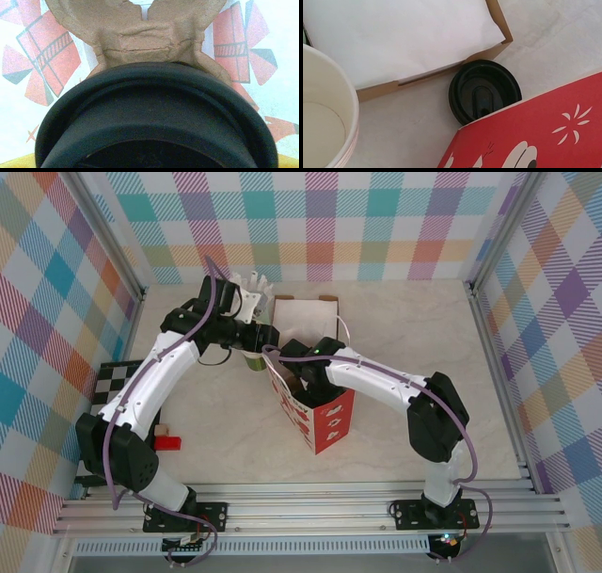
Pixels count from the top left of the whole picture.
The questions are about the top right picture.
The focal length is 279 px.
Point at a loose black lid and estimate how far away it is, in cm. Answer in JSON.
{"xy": [485, 91], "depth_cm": 35.0}
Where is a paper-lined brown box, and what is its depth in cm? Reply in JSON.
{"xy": [387, 5], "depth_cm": 30.0}
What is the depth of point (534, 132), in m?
0.141
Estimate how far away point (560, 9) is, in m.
0.449
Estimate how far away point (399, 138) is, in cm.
31.7
